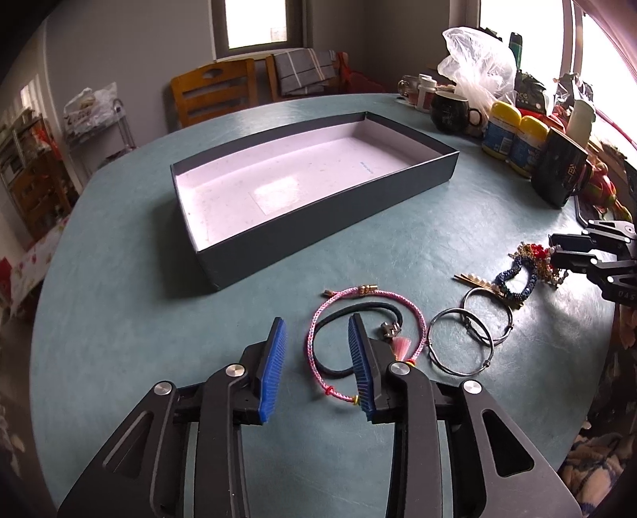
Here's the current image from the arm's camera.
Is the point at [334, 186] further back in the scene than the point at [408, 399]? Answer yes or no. Yes
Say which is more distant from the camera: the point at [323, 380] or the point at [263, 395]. The point at [323, 380]
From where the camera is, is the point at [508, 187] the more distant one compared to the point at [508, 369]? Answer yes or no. Yes
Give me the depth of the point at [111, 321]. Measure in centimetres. 14.5 cm
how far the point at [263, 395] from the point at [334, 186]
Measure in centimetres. 21.5 cm
